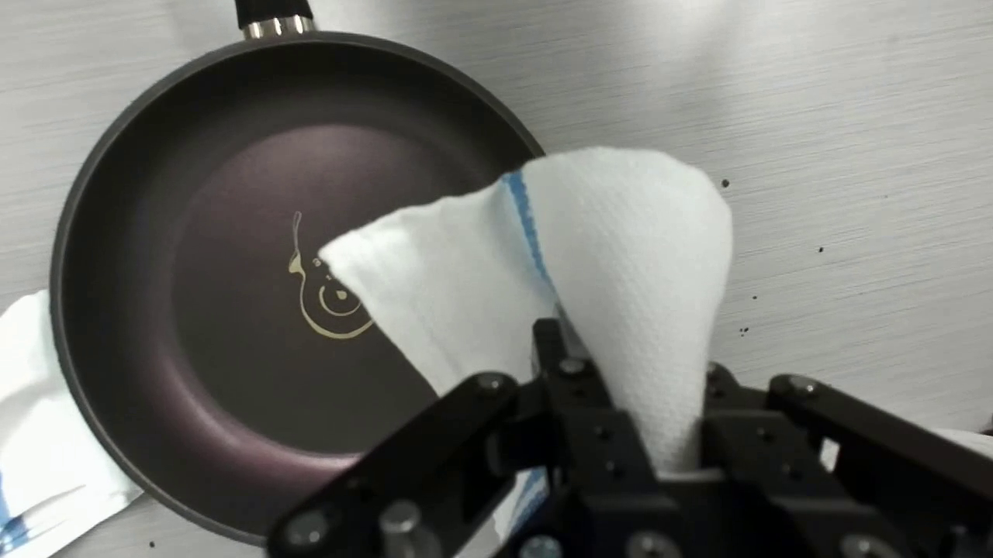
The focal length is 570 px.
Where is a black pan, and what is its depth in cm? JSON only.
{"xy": [243, 382], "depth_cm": 39.4}
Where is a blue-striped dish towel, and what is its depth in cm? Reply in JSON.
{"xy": [591, 237], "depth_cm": 13.5}
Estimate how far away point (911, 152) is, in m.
0.433
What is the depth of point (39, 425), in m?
0.378
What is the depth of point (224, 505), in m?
0.358
